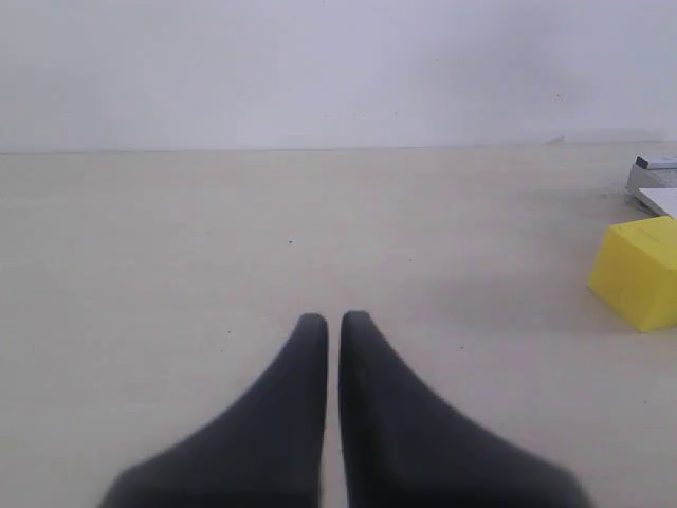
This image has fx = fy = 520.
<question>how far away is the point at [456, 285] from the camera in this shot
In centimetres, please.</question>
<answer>43.6 centimetres</answer>
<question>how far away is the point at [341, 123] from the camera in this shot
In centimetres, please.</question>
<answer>67.2 centimetres</answer>
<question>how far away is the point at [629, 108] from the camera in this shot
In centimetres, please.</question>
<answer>68.7 centimetres</answer>
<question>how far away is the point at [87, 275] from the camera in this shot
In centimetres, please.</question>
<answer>44.4 centimetres</answer>
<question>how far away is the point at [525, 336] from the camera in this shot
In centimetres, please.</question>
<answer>38.5 centimetres</answer>
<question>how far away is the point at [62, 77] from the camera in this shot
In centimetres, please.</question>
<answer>61.9 centimetres</answer>
